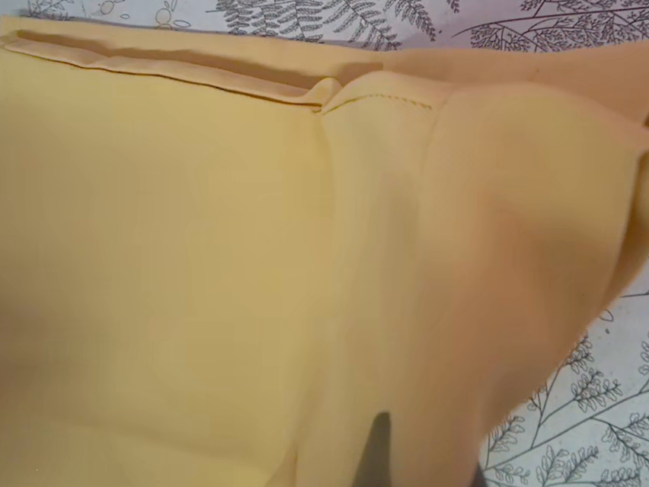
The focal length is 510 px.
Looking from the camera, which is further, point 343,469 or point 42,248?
point 42,248

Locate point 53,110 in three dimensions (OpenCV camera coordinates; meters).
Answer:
(-0.144, -0.071, 0.306)

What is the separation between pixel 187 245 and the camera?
0.890ft

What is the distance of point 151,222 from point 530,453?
0.204 m

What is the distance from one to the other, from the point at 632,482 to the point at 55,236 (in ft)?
0.962

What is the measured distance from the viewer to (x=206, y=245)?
268mm

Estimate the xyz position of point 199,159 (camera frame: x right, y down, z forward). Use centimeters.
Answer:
(-5.9, -4.1, 26.9)

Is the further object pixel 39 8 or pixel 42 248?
pixel 39 8

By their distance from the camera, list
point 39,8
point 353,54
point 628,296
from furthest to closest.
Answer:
1. point 39,8
2. point 353,54
3. point 628,296

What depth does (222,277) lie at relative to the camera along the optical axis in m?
0.264

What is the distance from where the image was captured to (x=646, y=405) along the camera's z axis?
0.196 m

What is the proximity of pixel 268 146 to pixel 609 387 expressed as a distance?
0.181m

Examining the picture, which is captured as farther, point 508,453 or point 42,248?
point 42,248

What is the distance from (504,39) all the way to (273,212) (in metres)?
0.135

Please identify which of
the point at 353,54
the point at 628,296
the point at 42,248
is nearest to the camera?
the point at 628,296

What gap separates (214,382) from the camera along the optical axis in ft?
0.860

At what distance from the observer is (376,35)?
0.250m

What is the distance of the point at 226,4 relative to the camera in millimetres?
284

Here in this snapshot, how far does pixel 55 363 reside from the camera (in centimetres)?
29.5

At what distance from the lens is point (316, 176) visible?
244mm

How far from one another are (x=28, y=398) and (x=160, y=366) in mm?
73

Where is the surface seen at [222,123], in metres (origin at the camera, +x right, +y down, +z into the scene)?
(-0.048, -0.057, 0.263)

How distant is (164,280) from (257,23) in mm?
132
